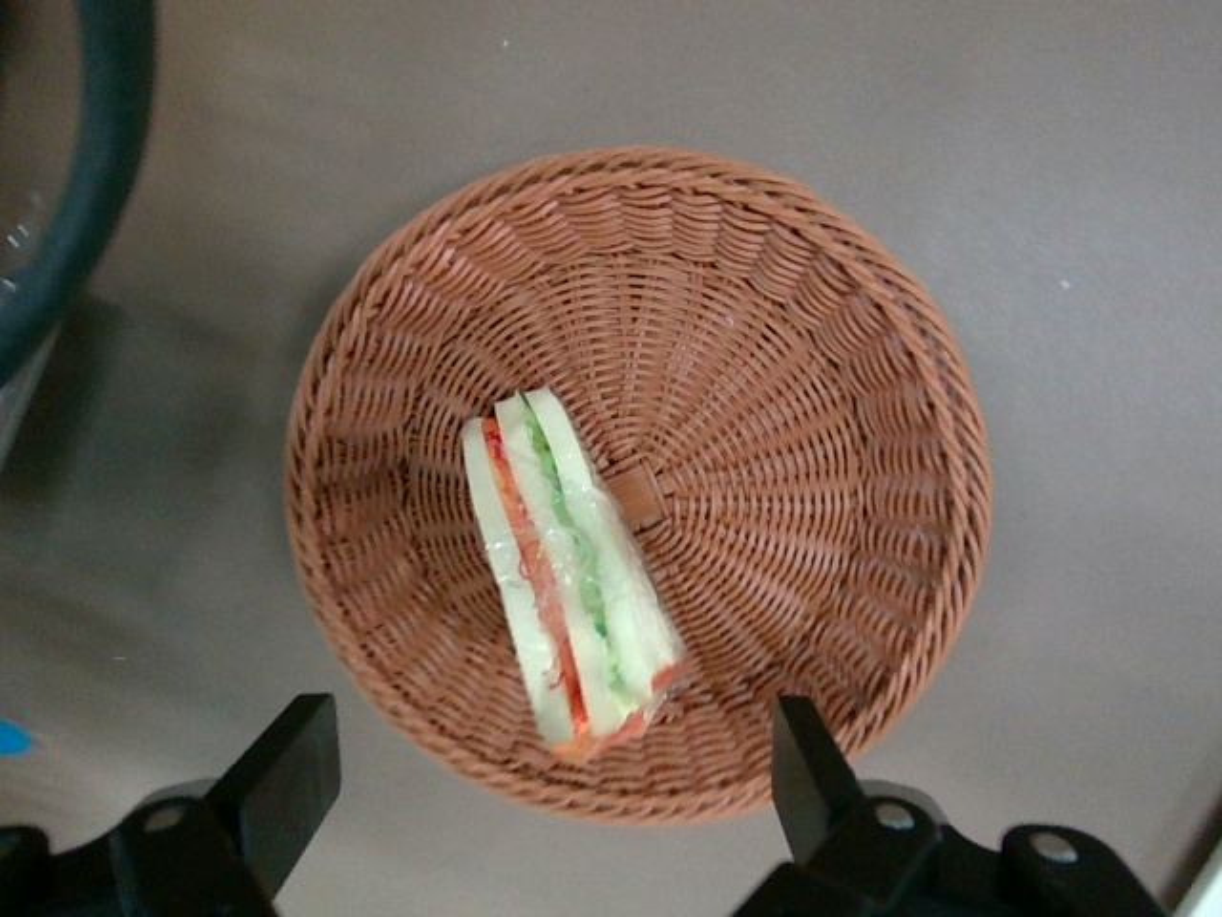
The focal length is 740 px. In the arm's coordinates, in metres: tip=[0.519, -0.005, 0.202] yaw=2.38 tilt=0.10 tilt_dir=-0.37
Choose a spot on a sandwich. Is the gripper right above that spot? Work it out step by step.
Sandwich: at (571, 589)
Where the gripper would land: (610, 541)
Gap right in the picture ≈ -0.013 m
Gap up in the picture ≈ -0.014 m
Picture right, in the arm's axes = (cos(yaw), sin(yaw)) = (cos(2.38), sin(2.38)) = (-0.724, 0.690)
Picture up, in the arm's axes = (-sin(yaw), cos(yaw)) = (-0.690, -0.724)
Move = gap right × picture right + gap up × picture up = -0.013 × (-0.724, 0.690) + (-0.014) × (-0.690, -0.724) = (0.019, 0.001) m
Target = tip + move = (0.519, -0.005) + (0.019, 0.001) = (0.538, -0.004) m
Distance to move = √(0.019² + 0.001²) = 0.019 m
Lined up (within 0.02 m)? 0.019 < 0.02, so yes
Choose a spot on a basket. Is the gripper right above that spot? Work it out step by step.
Basket: at (821, 346)
Where the gripper would land: (610, 541)
Gap right in the picture ≈ 0.088 m
Gap up in the picture ≈ 0.070 m
Picture right, in the arm's axes = (cos(yaw), sin(yaw)) = (cos(2.38), sin(2.38)) = (-0.724, 0.690)
Picture up, in the arm's axes = (-sin(yaw), cos(yaw)) = (-0.690, -0.724)
Move = gap right × picture right + gap up × picture up = 0.088 × (-0.724, 0.690) + 0.070 × (-0.690, -0.724) = (-0.112, 0.010) m
Target = tip + move = (0.519, -0.005) + (-0.112, 0.010) = (0.407, 0.005) m
Distance to move = √((-0.112)² + 0.010²) = 0.112 m
Lined up (within 0.02 m)? 0.112 ≥ 0.02, so no
